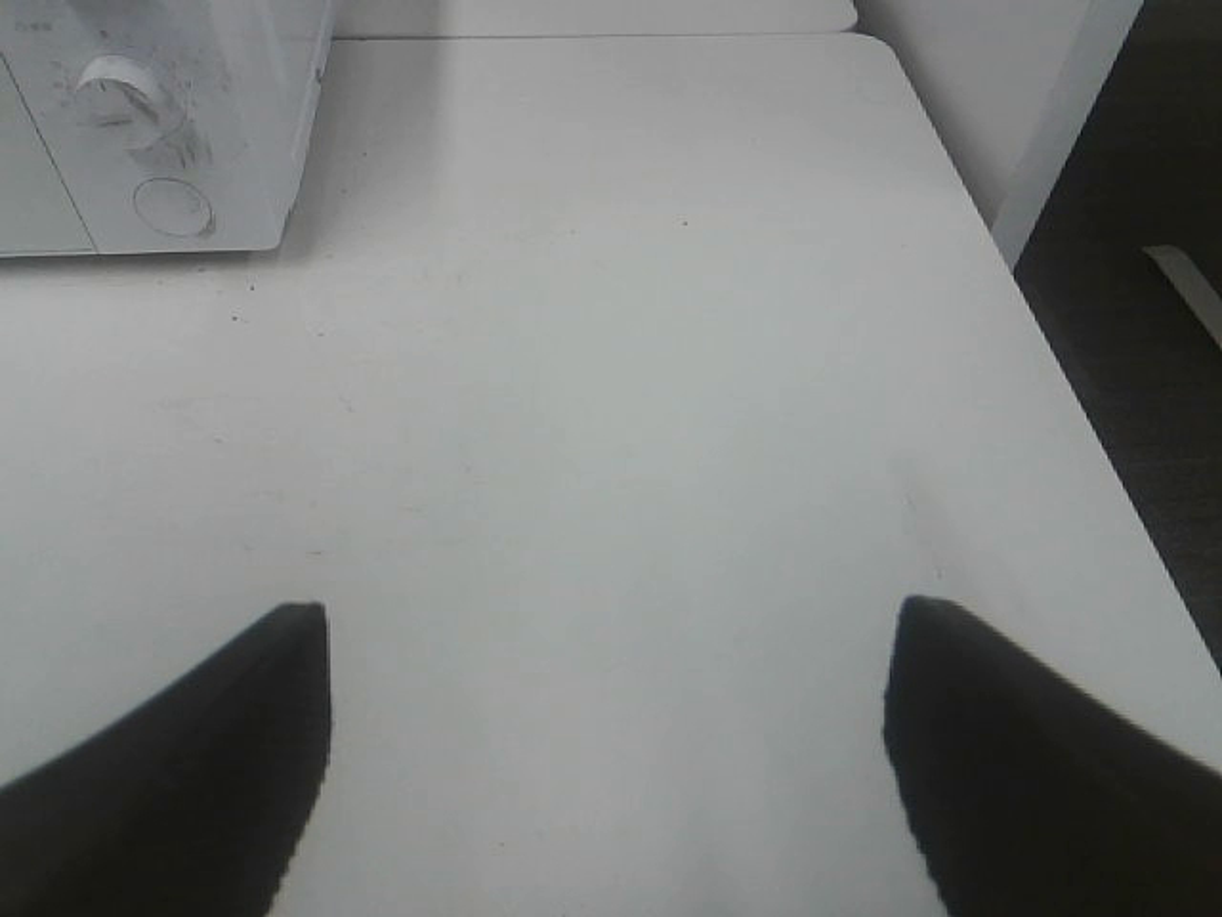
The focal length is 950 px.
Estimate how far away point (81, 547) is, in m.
0.41
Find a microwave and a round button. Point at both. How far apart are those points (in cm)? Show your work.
Microwave: at (159, 115), depth ≈ 42.5 cm
Round button: at (172, 205), depth ≈ 48.0 cm
Offset across the image ≈ 3.3 cm
Depth offset = 48.0 - 42.5 = 5.5 cm
Straight-line distance = √(offset across the image² + depth offset²) = √(3.3² + 5.5²) = 6.4 cm
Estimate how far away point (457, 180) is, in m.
0.58
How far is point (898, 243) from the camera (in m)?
0.55
